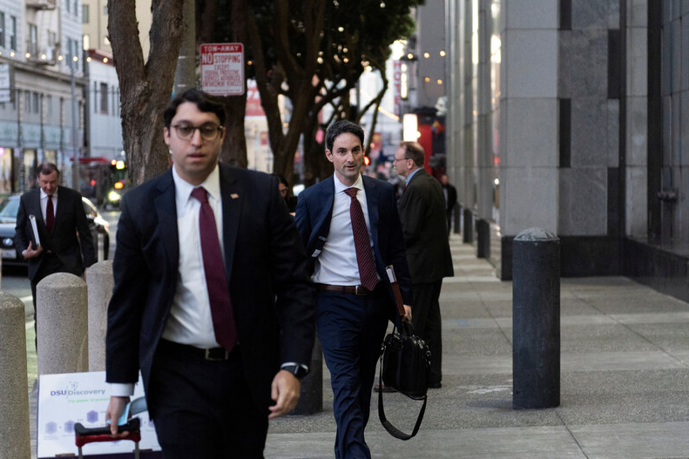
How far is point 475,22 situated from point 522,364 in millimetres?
19468

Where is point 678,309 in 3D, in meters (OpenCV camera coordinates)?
(3.78, 0.91, 13.01)

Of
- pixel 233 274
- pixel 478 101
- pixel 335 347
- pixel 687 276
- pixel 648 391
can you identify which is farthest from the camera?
pixel 478 101

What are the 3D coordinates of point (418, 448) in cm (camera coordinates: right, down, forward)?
(45, 132, 695)

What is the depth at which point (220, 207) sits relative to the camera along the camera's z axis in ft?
12.6

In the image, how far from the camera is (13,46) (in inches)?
2494

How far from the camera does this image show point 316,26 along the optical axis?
23758 mm

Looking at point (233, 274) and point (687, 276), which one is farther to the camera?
point (687, 276)

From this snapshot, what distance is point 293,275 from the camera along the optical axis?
3.96 m

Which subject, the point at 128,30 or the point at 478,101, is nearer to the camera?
the point at 128,30

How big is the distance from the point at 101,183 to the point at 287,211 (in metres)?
67.6

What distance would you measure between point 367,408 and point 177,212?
2687mm

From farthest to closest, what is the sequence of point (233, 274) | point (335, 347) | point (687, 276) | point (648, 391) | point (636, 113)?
point (636, 113) > point (687, 276) > point (648, 391) > point (335, 347) > point (233, 274)

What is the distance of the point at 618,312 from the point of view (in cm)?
1313

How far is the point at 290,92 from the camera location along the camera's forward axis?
87.4 feet

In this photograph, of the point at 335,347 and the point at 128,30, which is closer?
the point at 335,347

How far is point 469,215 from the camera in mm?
29003

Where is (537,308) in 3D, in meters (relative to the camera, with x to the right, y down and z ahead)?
(1.30, 0.53, 7.77)

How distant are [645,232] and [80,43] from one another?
67.8 m

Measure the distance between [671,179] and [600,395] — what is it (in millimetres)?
8370

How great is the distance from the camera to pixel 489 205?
75.5ft

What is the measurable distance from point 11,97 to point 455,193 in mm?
36828

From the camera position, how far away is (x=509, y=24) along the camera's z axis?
17.1m
